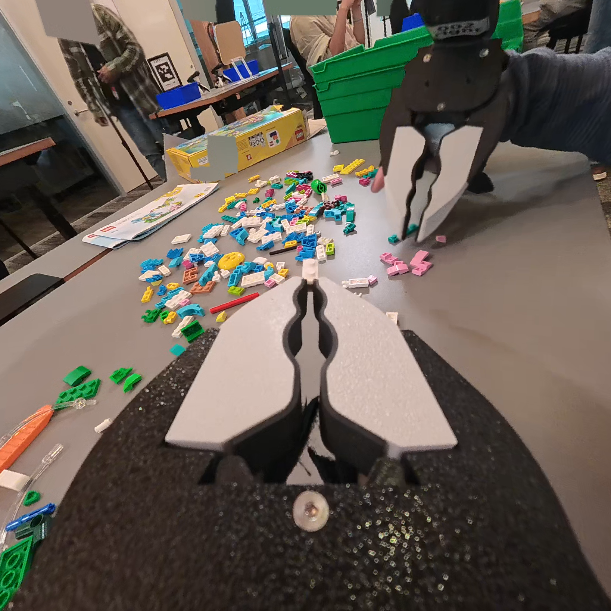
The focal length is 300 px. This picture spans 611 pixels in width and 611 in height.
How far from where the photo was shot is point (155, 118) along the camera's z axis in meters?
2.452

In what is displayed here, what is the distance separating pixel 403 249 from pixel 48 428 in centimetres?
32.2

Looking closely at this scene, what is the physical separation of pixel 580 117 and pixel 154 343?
1.373 ft

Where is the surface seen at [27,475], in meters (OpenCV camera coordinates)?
(-0.182, 0.111, 0.200)

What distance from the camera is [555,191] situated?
284mm

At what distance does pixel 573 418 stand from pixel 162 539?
0.592 feet

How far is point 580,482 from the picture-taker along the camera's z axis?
12.6 centimetres

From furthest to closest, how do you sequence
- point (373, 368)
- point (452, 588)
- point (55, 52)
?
point (55, 52) > point (373, 368) > point (452, 588)

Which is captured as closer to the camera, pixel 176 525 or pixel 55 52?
pixel 176 525

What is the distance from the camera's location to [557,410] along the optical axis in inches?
5.84

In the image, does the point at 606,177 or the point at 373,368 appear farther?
the point at 606,177

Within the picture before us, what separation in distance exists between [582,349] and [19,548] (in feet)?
1.062

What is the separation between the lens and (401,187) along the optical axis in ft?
0.828

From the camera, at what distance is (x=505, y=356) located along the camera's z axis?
17.6 cm

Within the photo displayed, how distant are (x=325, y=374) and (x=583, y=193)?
335mm

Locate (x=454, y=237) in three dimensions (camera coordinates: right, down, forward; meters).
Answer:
(0.136, -0.063, 0.272)

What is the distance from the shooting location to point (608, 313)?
179 millimetres

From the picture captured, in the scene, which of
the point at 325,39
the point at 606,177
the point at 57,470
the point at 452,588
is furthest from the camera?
the point at 325,39

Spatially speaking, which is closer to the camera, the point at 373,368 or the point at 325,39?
the point at 373,368

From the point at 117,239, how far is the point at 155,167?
9.485 feet

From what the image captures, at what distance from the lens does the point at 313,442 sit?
168mm

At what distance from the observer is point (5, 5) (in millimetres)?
2705

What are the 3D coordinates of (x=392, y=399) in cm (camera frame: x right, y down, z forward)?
(2.1, 2.3, 7.3)
